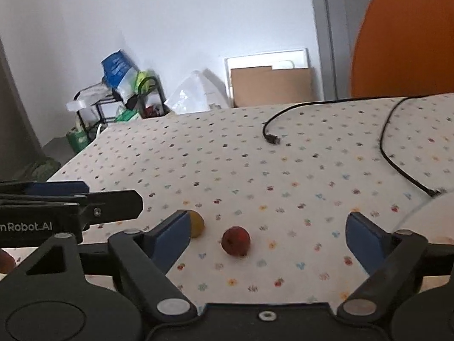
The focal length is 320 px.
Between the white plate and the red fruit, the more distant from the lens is the red fruit.
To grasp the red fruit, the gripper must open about 1.0 inches.
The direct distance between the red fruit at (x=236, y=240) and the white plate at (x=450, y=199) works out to 6.7 inches.
